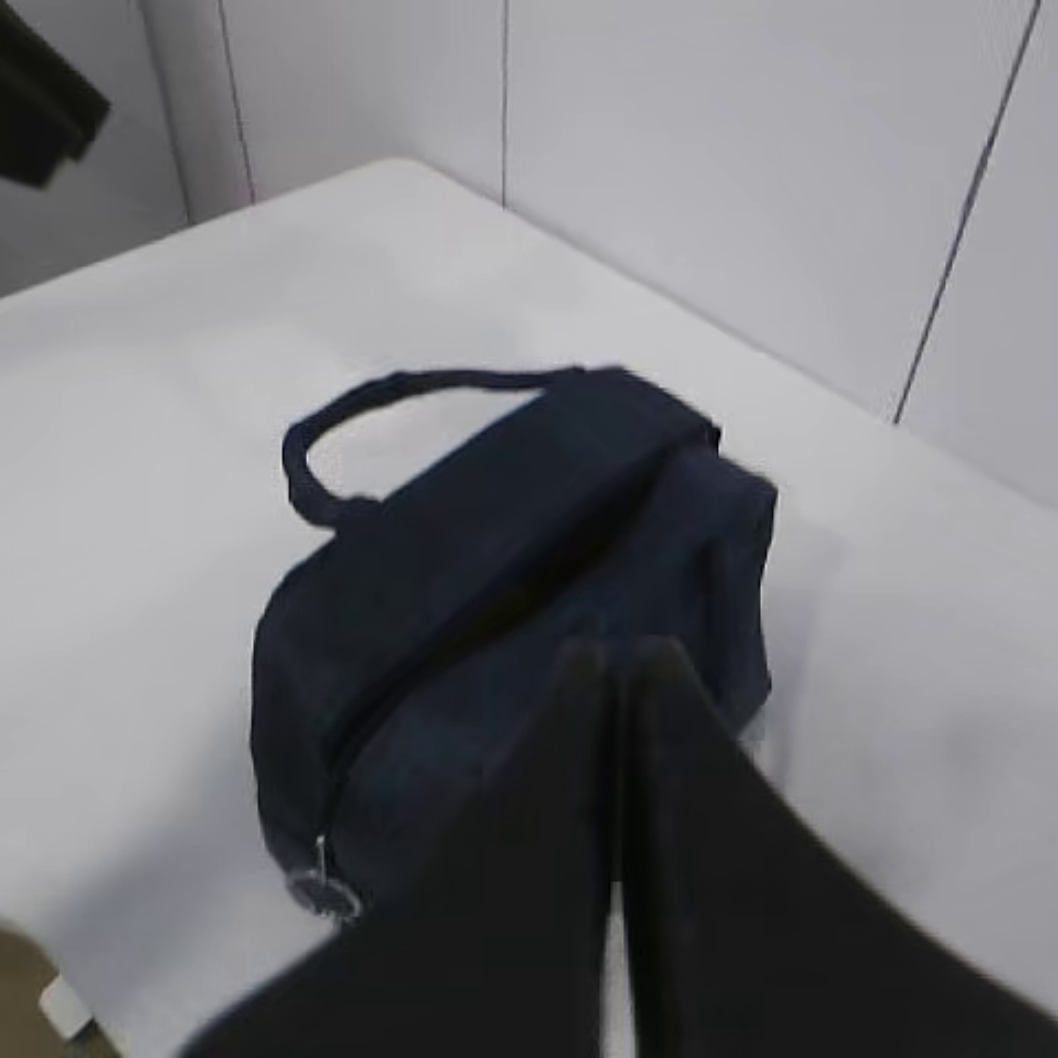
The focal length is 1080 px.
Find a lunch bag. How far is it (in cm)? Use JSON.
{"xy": [472, 574], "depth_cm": 39.3}
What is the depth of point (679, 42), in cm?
75.0
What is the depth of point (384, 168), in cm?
100.2
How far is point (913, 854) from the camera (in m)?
0.527
